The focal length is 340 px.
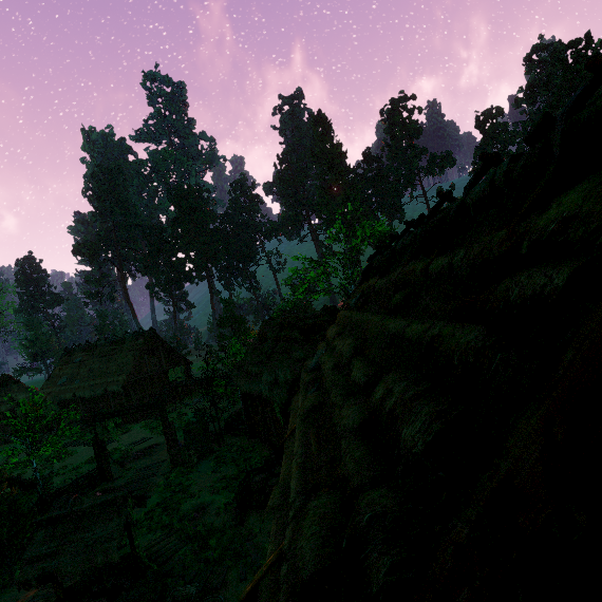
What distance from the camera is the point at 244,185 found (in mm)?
65486

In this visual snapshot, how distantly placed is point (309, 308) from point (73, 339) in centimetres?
5463

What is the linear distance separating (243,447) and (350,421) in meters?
15.6

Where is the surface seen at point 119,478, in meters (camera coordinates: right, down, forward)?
(-9.43, 9.32, 17.73)

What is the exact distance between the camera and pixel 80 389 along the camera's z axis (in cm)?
3218

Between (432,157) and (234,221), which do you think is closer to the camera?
(432,157)

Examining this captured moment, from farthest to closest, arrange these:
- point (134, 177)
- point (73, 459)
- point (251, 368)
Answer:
point (134, 177) > point (73, 459) > point (251, 368)

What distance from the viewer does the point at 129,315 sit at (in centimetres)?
8122

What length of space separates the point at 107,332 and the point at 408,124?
2527 inches

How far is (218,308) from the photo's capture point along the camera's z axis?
76.5 meters

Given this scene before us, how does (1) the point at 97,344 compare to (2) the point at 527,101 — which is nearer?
(1) the point at 97,344

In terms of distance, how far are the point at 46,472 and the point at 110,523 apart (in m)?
18.8

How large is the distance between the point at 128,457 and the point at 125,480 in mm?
3636

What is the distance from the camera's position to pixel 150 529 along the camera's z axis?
11975mm

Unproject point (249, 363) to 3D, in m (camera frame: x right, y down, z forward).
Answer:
(-2.69, 3.37, 18.07)

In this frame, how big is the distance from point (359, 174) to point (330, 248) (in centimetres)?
1349

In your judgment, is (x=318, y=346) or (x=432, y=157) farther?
(x=432, y=157)

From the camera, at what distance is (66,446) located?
27288 millimetres

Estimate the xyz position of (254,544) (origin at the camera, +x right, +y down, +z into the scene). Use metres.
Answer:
(-1.38, 7.24, 9.86)

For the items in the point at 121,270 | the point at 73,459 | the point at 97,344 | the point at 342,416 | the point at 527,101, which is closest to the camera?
the point at 342,416

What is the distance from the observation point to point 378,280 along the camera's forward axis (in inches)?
350

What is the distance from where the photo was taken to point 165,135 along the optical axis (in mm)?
76246

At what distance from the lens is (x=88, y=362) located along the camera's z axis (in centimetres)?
3449
